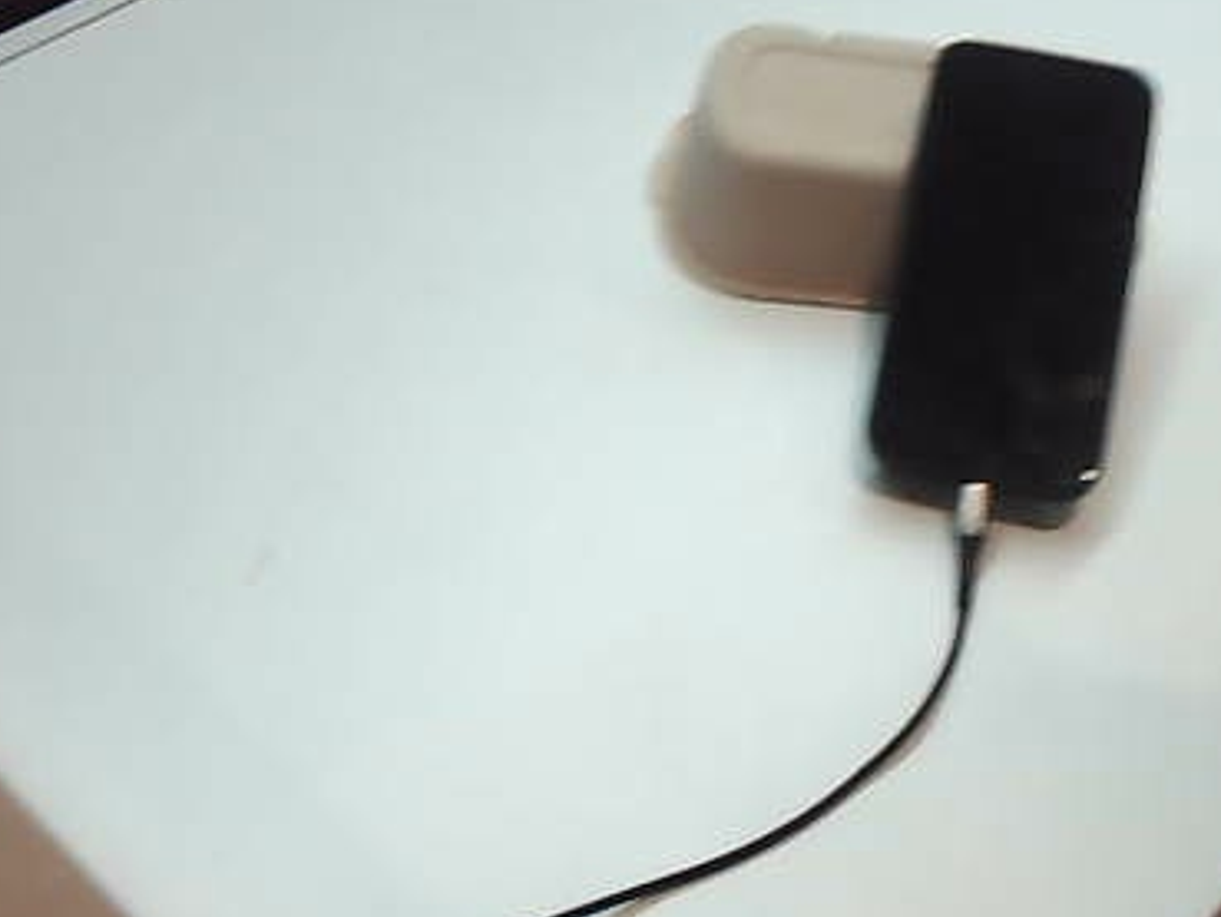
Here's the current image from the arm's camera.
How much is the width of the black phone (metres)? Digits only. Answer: 0.079
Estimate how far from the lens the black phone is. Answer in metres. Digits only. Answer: 0.514
